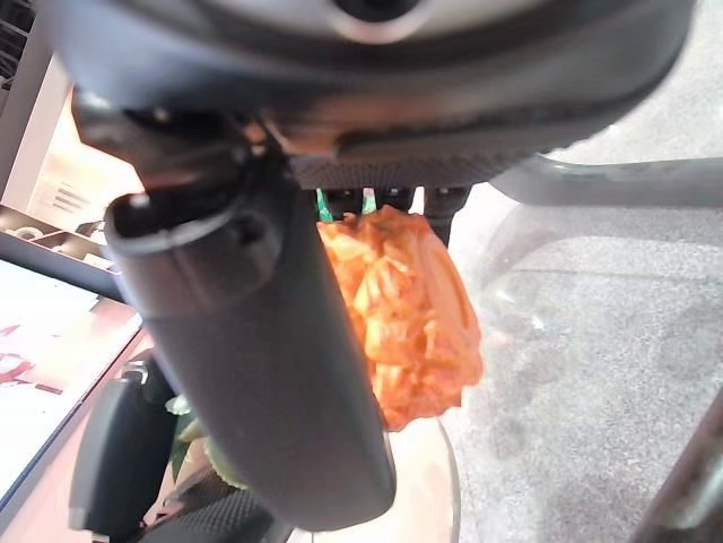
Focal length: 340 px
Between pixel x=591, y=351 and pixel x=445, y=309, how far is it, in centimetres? roughly 50.8 centimetres
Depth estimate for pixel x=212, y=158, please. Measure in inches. Its depth is about 1.9 inches.
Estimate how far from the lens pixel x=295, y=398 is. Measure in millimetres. Estimated at 61 millimetres.
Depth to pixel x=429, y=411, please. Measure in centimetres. I'd estimate 10.9 centimetres.
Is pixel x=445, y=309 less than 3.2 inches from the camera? No
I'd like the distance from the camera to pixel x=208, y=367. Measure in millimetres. Pixel x=208, y=367 sits about 56 millimetres away.
